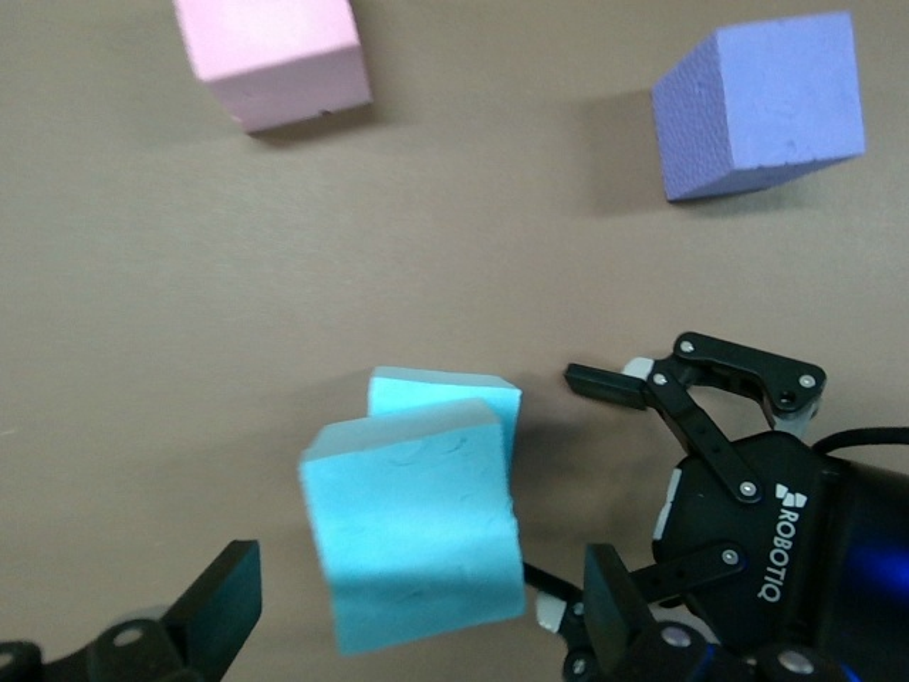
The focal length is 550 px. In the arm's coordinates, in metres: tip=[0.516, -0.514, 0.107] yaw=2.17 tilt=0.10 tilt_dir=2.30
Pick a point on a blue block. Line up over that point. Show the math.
Blue block: at (415, 526)
Where the gripper would land: (424, 555)
Gap right in the image: about -0.003 m
Gap up in the image: about 0.010 m
Image right, in the arm's axes = (cos(yaw), sin(yaw)) = (cos(2.17), sin(2.17)) = (-0.564, 0.826)
Image up, in the arm's axes = (-sin(yaw), cos(yaw)) = (-0.826, -0.564)
Move = gap right * image right + gap up * image up = -0.003 * (-0.564, 0.826) + 0.010 * (-0.826, -0.564) = (-0.007, -0.008) m
New position = tip + move = (0.516, -0.514) + (-0.007, -0.008) = (0.509, -0.522) m
Length of the move = sqrt((-0.007)^2 + (-0.008)^2) = 0.011 m
Lined up to begin with (within 0.02 m)? 0.011 < 0.02, so yes
